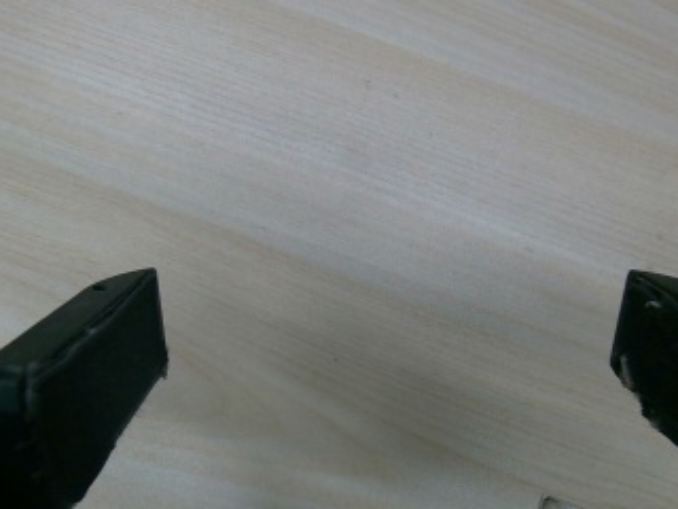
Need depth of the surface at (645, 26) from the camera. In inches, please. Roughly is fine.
It's roughly 7 inches from the lens.
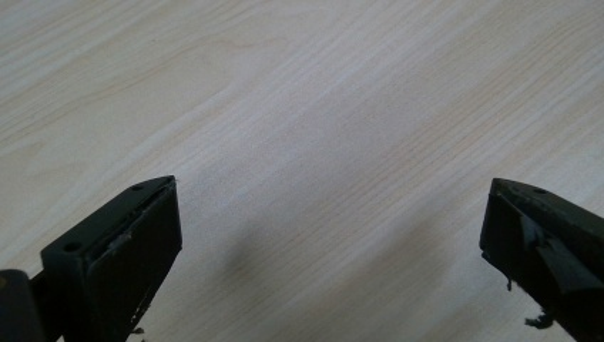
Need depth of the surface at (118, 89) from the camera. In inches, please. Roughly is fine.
It's roughly 6 inches from the lens.
